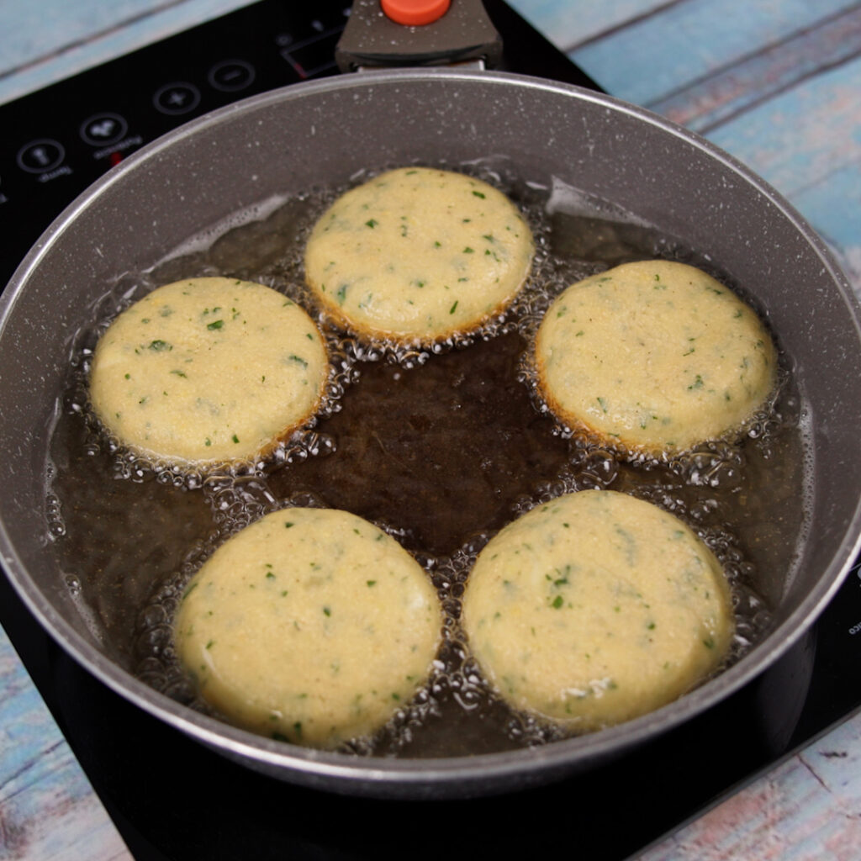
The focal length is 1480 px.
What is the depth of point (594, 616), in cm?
42.4
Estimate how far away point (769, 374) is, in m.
0.48
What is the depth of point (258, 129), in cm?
51.7
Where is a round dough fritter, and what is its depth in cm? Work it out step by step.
Pixel: (309, 626)
Edge pixels: (175, 632), (441, 621)
Size in the image = sqrt((441 - 175)^2 + (632 - 621)^2) = 266 px
Real size: about 7.7 cm
Distance = focal length * real size / size in the image = 1480 * 7.7 / 266 = 42.8 cm
